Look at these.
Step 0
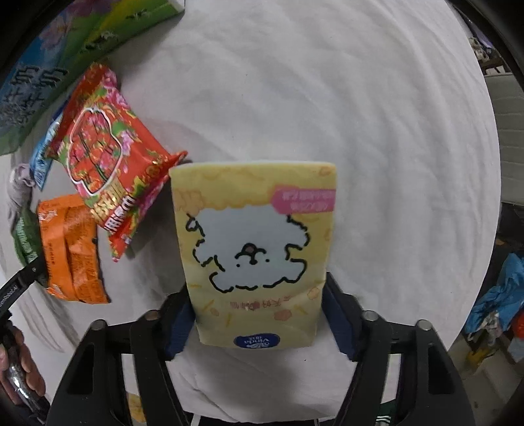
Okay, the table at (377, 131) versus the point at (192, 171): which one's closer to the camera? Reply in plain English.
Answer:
Of the table at (377, 131) and the point at (192, 171), the one in front from the camera's view is the point at (192, 171).
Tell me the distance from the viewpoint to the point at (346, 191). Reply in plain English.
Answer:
The camera sees the point at (346, 191) at a depth of 0.098 m.
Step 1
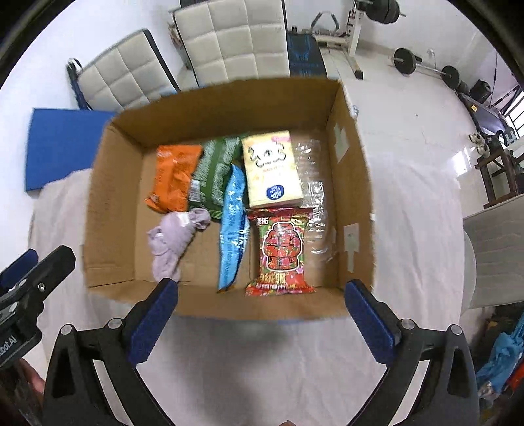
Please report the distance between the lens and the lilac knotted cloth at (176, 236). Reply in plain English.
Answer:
From the viewpoint of this photo, the lilac knotted cloth at (176, 236) is 0.247 m away.
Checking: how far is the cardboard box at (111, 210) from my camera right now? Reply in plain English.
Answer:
The camera sees the cardboard box at (111, 210) at a depth of 0.242 m.
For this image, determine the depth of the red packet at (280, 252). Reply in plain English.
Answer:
From where the picture was taken, the red packet at (280, 252) is about 0.243 m away.
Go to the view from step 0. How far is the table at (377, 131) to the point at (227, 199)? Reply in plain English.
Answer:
Measured point to point, the table at (377, 131) and the point at (227, 199) are 0.090 m apart.
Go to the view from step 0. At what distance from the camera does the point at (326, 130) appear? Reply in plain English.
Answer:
The distance from the camera to the point at (326, 130) is 0.094 m.
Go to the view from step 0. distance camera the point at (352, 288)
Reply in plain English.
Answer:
The distance between the lens and the point at (352, 288) is 0.106 m.
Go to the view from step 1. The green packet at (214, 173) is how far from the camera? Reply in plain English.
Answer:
The camera sees the green packet at (214, 173) at a depth of 0.250 m.
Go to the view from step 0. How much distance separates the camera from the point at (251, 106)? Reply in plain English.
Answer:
The range from the camera to the point at (251, 106) is 0.095 m.
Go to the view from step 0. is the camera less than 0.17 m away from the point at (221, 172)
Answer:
Yes.
